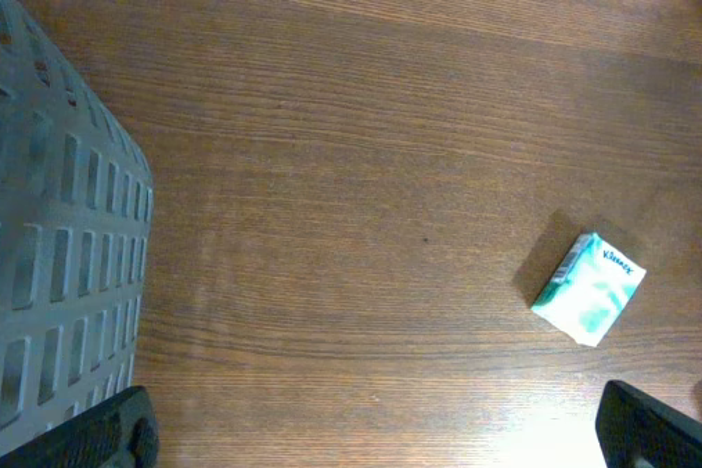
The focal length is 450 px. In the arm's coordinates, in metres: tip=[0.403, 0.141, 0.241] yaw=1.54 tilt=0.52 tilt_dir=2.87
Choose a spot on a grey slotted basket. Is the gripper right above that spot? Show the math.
Grey slotted basket: pixel (43, 184)
Spot straight below the gripper: (333, 308)
Offset right in the image ≈ -0.105 m
Offset up in the image ≈ 0.057 m
Image right, in the arm's axes = (cos(yaw), sin(yaw)) = (cos(1.54), sin(1.54)) = (0.031, 1.000)
Image up, in the arm's axes = (-sin(yaw), cos(yaw)) = (-1.000, 0.031)
Move = offset right × image right + offset up × image up = -0.105 × (0.031, 1.000) + 0.057 × (-1.000, 0.031) = (-0.060, -0.103) m
New position = tip + move = (0.403, 0.141) + (-0.060, -0.103) = (0.343, 0.038) m
Length of the move = √((-0.060)² + (-0.103)²) = 0.119 m
Lined up (within 0.02 m)? 0.119 ≥ 0.02, so no
